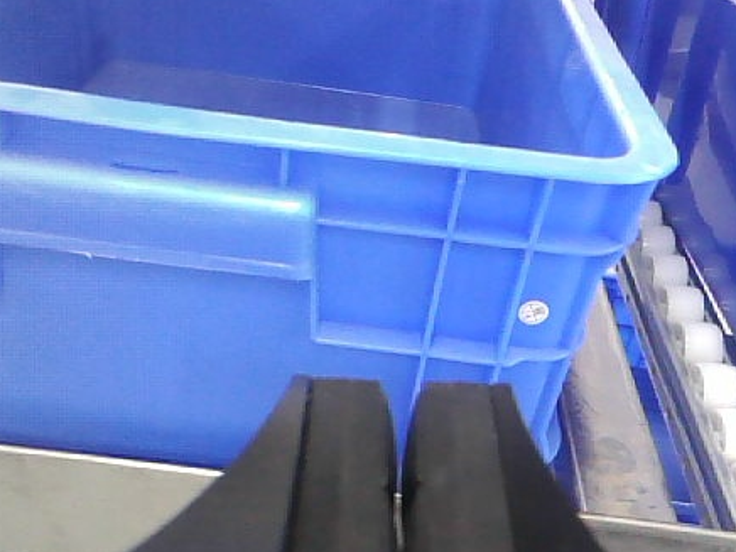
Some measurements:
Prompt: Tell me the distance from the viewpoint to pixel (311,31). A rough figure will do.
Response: 633 mm

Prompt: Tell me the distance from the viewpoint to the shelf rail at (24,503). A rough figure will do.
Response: 345 mm

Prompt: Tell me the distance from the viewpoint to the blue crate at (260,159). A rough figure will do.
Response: 251 mm

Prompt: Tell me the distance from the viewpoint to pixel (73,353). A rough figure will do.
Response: 310 mm

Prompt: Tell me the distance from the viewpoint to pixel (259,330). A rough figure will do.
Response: 296 mm

